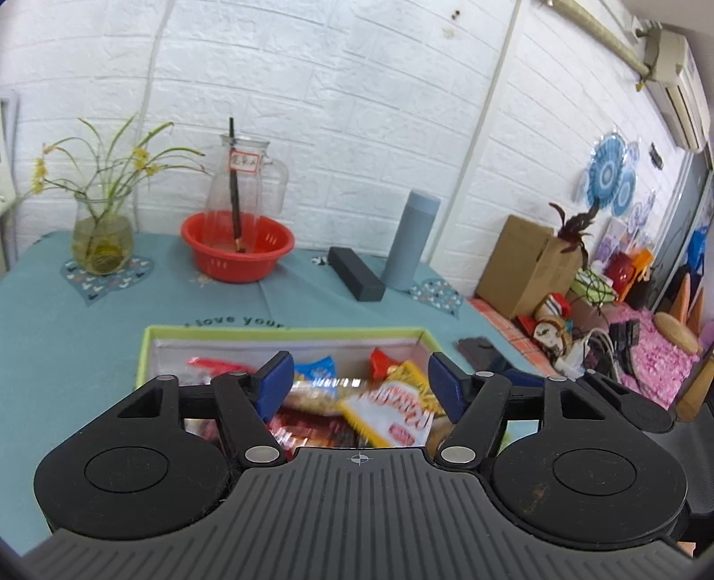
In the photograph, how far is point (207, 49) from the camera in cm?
39.7

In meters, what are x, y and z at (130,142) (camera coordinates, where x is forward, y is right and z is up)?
(0.420, -0.390, 0.231)

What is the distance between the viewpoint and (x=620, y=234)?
117.0 centimetres

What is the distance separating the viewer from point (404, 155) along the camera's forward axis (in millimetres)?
639

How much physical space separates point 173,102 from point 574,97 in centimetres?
98.2

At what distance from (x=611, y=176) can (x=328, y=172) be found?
3.503ft

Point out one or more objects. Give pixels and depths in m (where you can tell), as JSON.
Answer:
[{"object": "dark phone", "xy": [478, 348], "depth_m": 0.504}, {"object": "green snack box", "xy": [147, 344], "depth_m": 0.215}, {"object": "grey-blue bottle", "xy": [411, 241], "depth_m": 0.583}, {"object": "black case", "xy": [357, 275], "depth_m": 0.562}, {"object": "cardboard box", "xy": [527, 263], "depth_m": 0.781}, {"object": "red basket", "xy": [237, 250]}]

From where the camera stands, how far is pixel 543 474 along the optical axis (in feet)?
0.165

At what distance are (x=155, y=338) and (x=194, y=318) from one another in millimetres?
157

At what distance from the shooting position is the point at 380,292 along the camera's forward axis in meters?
0.553

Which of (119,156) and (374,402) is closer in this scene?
(374,402)

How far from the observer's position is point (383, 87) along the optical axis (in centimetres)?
54.6

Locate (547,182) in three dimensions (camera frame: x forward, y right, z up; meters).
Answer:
(0.829, 0.529, 0.284)

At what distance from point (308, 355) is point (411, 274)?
0.352 m

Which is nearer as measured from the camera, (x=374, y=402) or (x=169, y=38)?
(x=374, y=402)

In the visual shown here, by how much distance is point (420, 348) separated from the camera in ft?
1.143

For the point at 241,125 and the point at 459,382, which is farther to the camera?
the point at 241,125

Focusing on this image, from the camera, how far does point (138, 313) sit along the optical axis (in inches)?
13.70
